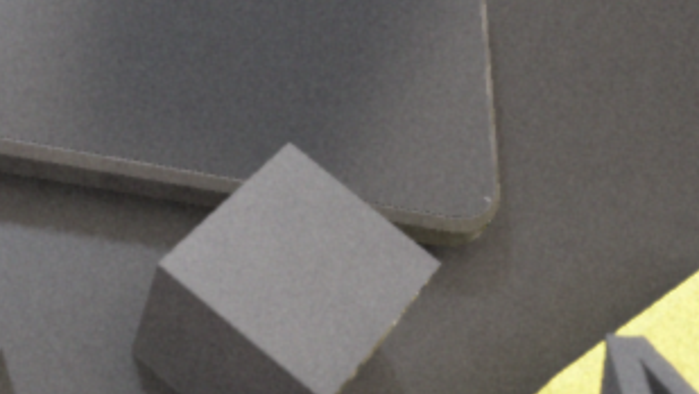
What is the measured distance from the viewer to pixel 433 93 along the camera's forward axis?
0.191 metres

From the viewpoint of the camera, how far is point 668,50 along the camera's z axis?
23.0cm

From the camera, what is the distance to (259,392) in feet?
0.462

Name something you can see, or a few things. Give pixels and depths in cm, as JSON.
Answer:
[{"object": "cube", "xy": [277, 304], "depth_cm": 13.7}, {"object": "phone", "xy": [64, 12], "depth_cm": 17.6}]

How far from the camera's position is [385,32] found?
0.642 ft

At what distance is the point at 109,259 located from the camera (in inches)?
6.47

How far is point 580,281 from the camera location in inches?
7.43
